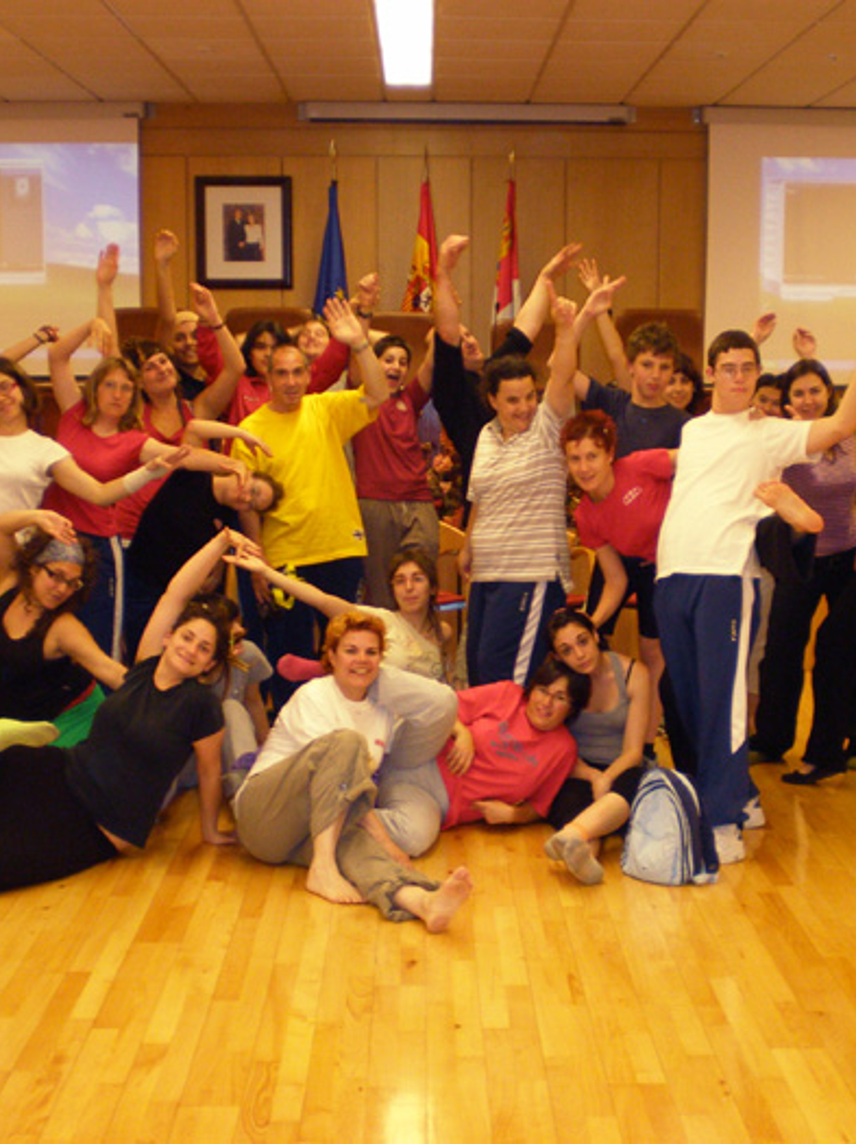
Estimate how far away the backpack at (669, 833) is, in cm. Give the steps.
Edge pixels: (668, 768), (668, 886)
Real size ≈ 33.6 cm
Apparent size = 886 - 768 = 118 px
Focal length ≈ 1420 px
Distance from the camera = focal length * real size / apparent size = 1420 * 33.6 / 118 = 404.3 cm
